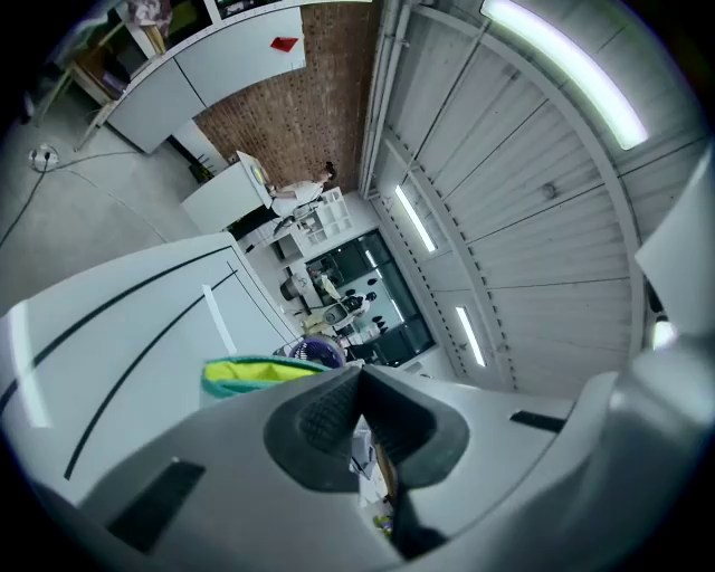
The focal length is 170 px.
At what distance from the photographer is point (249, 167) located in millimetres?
1222

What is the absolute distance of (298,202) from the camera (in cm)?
184.2

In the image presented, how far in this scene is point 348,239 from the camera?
3825 millimetres

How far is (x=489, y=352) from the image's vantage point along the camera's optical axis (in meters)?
2.480

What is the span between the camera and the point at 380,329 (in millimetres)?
3944

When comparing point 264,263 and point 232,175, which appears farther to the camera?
point 264,263

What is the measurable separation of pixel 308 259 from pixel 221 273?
3.559 m

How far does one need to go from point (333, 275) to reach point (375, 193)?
7.251ft

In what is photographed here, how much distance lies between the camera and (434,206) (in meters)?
2.118

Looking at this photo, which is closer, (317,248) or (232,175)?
(232,175)

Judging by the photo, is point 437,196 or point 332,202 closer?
point 437,196

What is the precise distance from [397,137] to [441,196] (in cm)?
121.5

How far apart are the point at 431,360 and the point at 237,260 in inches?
175.54

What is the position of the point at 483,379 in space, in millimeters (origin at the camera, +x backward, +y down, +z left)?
(-2953, 2078, -2760)

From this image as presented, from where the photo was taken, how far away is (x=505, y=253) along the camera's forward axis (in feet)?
5.135

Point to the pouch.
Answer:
(257, 374)

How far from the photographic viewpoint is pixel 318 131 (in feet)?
6.312

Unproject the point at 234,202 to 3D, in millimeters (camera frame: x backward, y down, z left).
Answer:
(-1277, -772, 1155)
